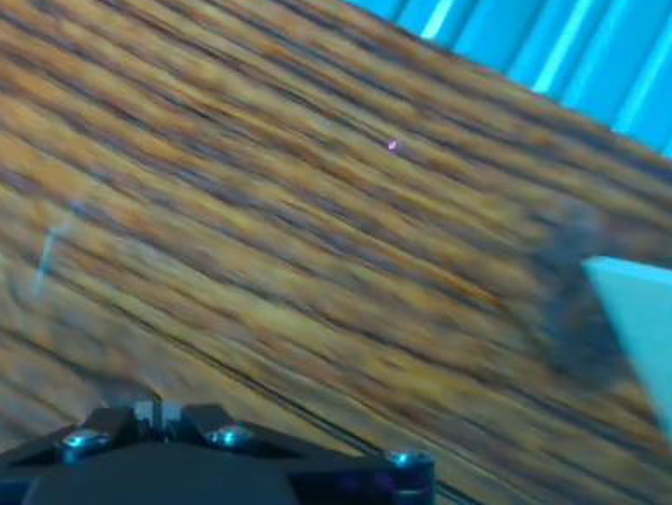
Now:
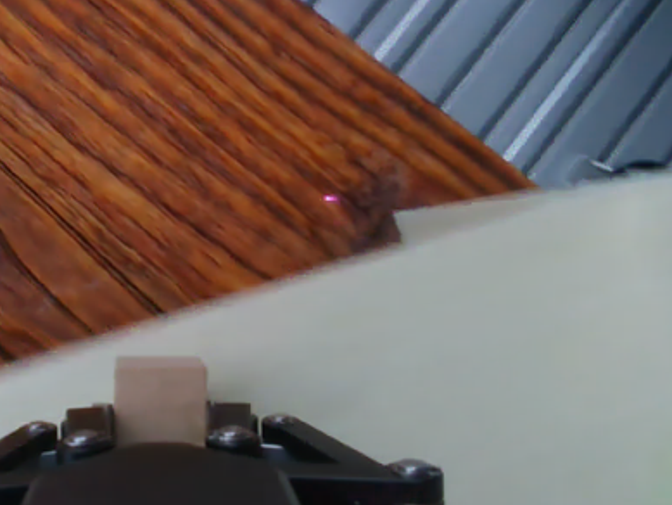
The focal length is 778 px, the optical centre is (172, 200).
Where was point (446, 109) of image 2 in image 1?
[626, 130]
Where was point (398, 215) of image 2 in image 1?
[589, 263]
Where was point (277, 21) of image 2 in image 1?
[418, 78]
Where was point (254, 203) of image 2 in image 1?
[431, 292]
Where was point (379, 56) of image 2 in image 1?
[541, 86]
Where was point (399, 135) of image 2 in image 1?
[579, 175]
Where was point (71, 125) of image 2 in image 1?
[208, 258]
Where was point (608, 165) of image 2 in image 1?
out of view
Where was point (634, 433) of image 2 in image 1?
out of view
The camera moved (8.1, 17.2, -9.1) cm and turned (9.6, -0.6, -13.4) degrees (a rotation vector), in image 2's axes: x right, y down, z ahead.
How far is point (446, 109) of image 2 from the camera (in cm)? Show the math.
Same point in image 1: (626, 130)
Lens distortion: small
Without the rotation = (626, 130) rotated by (-9.6, 0.6, 13.4) degrees = (630, 370)
Shift in y = 370 - 109 = 261 px
Pixels from centre = 370 - 200 = 170 px
Depth = (focal length · move down - pixels from centre · move ahead) / shift = (778 · 17.2 - 170 · (-9.1)) / 261 = (13381.6 - (-1547)) / 261 = 14928.6 / 261 = 57.2 cm
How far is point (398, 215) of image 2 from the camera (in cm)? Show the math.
Same point in image 1: (589, 263)
Lens distortion: small
Without the rotation = (589, 263) rotated by (-9.6, 0.6, 13.4) degrees = (573, 499)
Shift in y = 499 - 215 = 284 px
Pixels from centre = 499 - 200 = 299 px
Depth = (focal length · move down - pixels from centre · move ahead) / shift = (778 · 17.2 - 299 · (-9.1)) / 284 = (13381.6 - (-2720.9)) / 284 = 16102.5 / 284 = 56.7 cm
